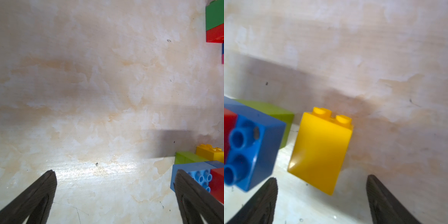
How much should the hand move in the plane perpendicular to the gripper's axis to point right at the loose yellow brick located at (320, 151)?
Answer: Left 2 mm; up 32 mm.
